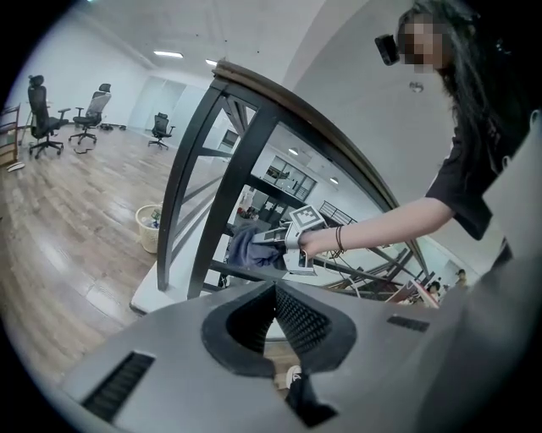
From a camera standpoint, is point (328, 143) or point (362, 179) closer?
point (328, 143)

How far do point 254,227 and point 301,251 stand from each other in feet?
0.540

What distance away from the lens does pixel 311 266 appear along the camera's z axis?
0.925 ft

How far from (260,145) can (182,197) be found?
0.976ft

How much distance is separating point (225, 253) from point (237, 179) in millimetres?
856

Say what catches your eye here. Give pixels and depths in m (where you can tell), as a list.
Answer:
- slanted posts [224, 188]: 0.335 m
- small bin [150, 226]

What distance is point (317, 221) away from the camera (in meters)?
0.303

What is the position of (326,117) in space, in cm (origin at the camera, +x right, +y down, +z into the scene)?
(14.1, -26.5, 27.8)

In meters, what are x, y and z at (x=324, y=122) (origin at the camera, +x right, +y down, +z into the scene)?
(0.137, -0.256, 0.286)

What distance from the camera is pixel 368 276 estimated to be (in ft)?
2.541

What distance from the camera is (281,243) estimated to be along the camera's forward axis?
33.1 cm

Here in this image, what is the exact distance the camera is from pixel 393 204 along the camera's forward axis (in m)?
0.460

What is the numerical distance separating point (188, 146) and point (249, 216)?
28.003 feet

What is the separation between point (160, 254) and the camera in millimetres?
394

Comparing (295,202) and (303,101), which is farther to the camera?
(295,202)

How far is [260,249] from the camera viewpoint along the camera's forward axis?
1.145ft

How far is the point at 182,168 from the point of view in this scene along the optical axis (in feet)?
0.955

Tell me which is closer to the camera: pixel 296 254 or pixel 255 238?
pixel 296 254
